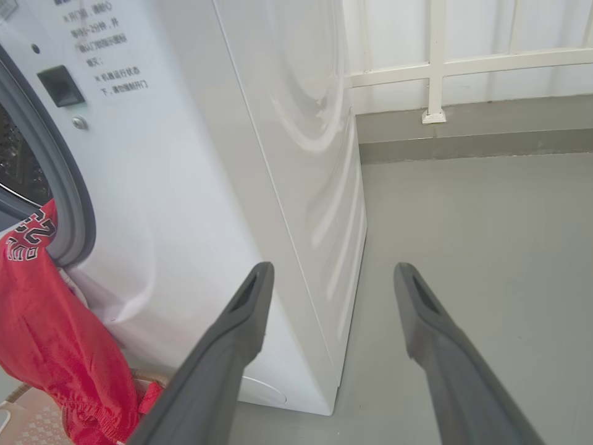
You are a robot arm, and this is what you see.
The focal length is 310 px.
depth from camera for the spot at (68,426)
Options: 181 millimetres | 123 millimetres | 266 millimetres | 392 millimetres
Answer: 392 millimetres
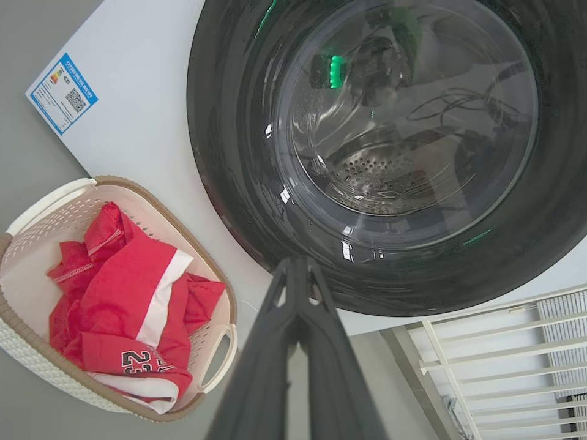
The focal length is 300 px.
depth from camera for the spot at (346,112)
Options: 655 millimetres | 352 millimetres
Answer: 352 millimetres
